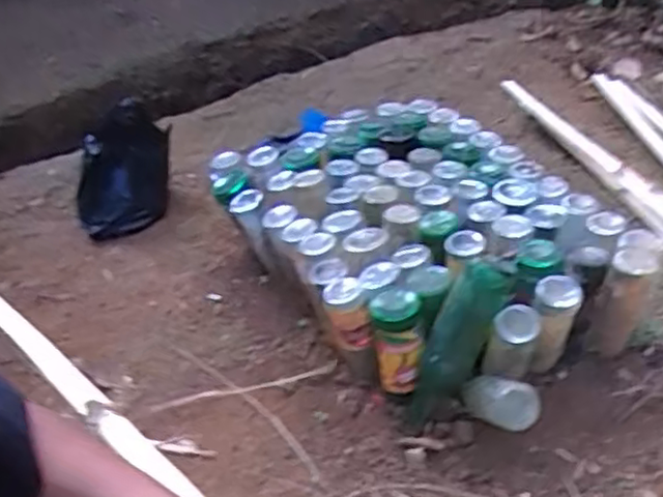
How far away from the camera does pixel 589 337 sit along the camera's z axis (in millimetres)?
1071

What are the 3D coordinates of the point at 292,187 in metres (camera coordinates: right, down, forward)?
(-0.070, -0.110, 1.278)

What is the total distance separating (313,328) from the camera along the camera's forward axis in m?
1.198

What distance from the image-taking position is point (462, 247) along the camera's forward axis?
1082 mm

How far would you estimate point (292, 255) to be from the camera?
3.917 ft

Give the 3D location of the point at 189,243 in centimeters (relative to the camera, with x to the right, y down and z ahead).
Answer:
(-31.8, -1.0, 157.5)

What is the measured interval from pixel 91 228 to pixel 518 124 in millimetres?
1078

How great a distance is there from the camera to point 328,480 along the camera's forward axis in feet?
3.308

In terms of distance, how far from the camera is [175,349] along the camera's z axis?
127.4 centimetres

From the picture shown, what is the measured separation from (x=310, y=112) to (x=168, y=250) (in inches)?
25.84

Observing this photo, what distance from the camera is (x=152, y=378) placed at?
124.2cm

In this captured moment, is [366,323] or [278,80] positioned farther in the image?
[278,80]

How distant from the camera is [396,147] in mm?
1356

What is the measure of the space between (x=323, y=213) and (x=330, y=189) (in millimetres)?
89

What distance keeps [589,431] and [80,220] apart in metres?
1.245

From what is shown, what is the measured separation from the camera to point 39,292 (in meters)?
1.473

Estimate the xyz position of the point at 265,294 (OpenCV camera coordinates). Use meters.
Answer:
(-0.126, 0.088, 1.354)

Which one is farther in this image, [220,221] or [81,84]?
[81,84]

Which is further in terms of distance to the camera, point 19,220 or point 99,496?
point 19,220

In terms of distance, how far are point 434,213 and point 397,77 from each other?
1.163 metres

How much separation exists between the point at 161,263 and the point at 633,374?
0.957m

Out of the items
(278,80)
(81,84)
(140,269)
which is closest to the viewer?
(140,269)

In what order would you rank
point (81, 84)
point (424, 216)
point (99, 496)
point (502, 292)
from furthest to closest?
point (81, 84) > point (424, 216) > point (502, 292) > point (99, 496)
